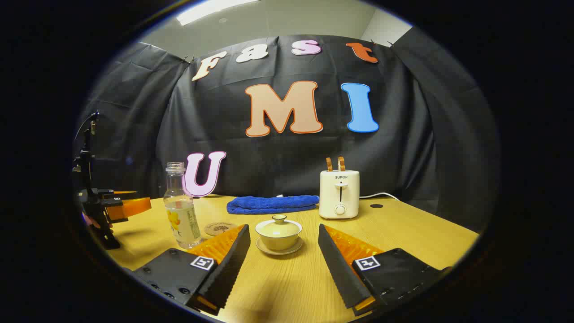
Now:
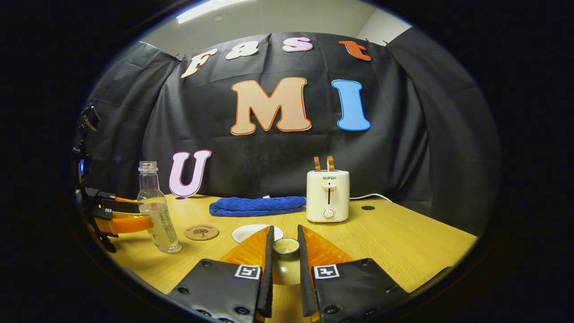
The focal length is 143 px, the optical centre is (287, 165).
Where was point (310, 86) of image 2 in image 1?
[320, 89]
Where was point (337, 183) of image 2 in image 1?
[348, 182]
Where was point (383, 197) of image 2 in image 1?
[391, 196]
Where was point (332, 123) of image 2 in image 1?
[342, 125]
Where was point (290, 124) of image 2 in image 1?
[302, 126]
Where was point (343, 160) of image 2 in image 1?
[353, 160]
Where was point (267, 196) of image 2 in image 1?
[280, 195]
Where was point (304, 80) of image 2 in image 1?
[314, 84]
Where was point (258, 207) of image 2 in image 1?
[274, 205]
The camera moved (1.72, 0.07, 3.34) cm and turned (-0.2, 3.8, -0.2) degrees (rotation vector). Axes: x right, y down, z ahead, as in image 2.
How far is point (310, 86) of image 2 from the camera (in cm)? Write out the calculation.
In image 1: (320, 89)
Lens distortion: too large to triangulate
Estimated depth ≈ 60.3 cm
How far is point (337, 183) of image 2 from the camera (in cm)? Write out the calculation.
In image 1: (348, 182)
Lens distortion: small
With the camera's turn undone = (348, 182) rotated by (0.2, -3.8, 0.2) degrees = (337, 181)
Disparity in y = 181 − 183 = -2 px, too small to triangulate
Estimated depth ≈ 37.2 cm
